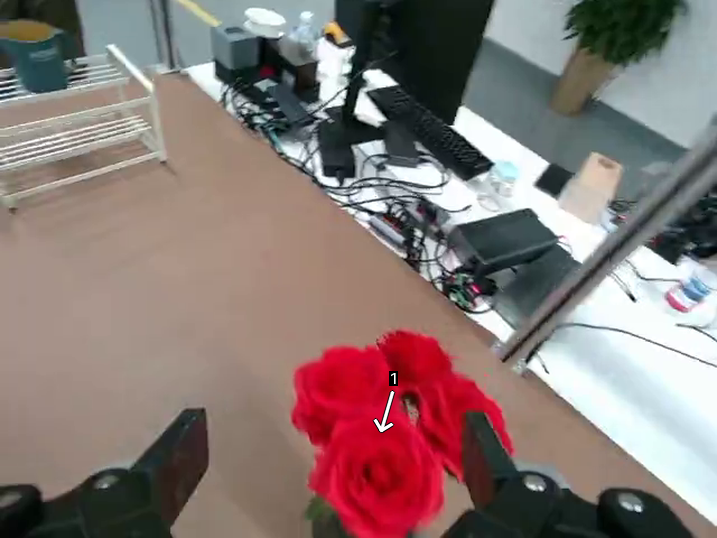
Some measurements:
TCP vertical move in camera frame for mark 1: Down
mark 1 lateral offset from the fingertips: Right: 0.021 m
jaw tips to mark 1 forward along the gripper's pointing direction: 0.155 m
